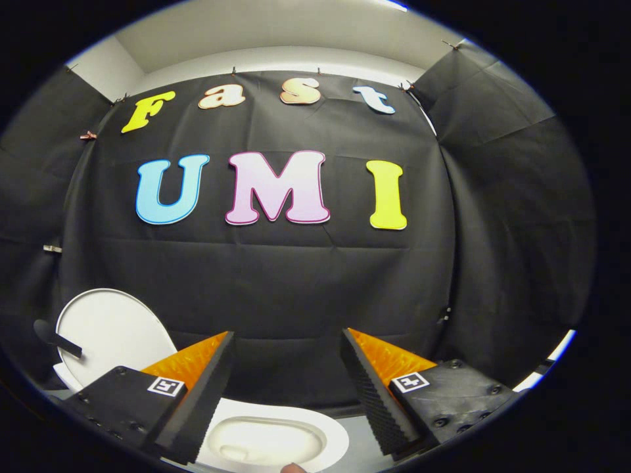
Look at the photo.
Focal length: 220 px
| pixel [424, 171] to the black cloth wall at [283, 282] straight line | 0.798 metres |
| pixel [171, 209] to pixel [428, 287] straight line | 1.043 metres |
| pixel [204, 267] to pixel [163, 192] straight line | 0.374 metres |
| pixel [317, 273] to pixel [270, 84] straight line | 1.050 metres |
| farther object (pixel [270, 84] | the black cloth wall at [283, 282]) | pixel [270, 84] |
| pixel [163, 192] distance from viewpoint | 0.650 metres |
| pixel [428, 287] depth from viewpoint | 0.764 metres |
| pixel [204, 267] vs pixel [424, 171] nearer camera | pixel [204, 267] |
